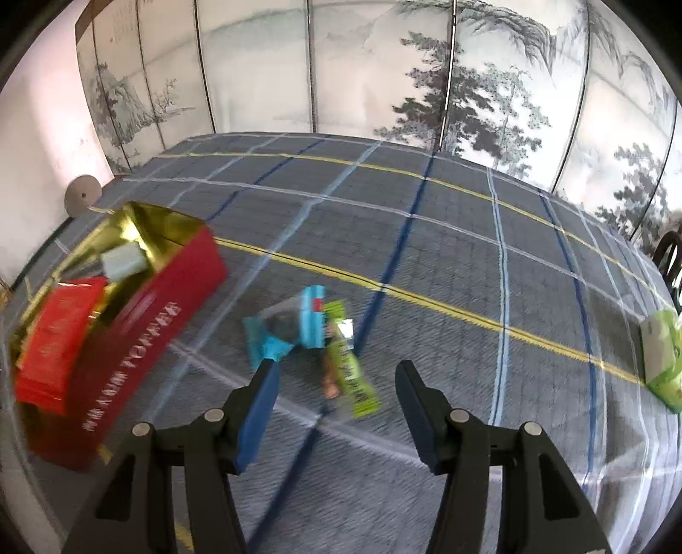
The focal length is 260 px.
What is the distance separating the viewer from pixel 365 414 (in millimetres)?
138

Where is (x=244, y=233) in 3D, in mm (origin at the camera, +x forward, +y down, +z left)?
(246, -62, 92)

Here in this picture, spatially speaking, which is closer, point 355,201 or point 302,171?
point 355,201

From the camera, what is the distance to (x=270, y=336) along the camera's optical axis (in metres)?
0.151

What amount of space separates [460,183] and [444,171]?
40 millimetres

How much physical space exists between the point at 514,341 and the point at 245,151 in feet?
1.612

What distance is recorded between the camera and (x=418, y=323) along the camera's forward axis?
0.582ft

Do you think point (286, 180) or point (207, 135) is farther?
point (207, 135)

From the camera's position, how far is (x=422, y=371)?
0.154m

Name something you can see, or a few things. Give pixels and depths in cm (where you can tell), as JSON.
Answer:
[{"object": "blue packet", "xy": [294, 328], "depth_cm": 15.1}, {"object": "green-and-white packet", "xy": [661, 358]}, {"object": "gold-lined red toffee tin", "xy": [141, 324], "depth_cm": 13.7}, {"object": "red packet", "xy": [56, 333]}, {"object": "painted folding screen", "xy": [341, 77], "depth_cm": 68.7}, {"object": "green bar", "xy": [354, 375], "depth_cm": 13.7}]

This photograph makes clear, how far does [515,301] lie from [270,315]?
198 mm

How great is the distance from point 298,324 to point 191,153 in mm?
535

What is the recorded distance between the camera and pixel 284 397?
0.145m

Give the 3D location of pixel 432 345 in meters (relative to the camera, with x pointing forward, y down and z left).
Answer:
(0.167, 0.034, -0.065)

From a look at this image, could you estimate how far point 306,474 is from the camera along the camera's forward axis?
0.381 ft

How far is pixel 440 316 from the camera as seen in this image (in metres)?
0.181

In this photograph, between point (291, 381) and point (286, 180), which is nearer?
point (291, 381)

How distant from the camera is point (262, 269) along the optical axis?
0.700 feet
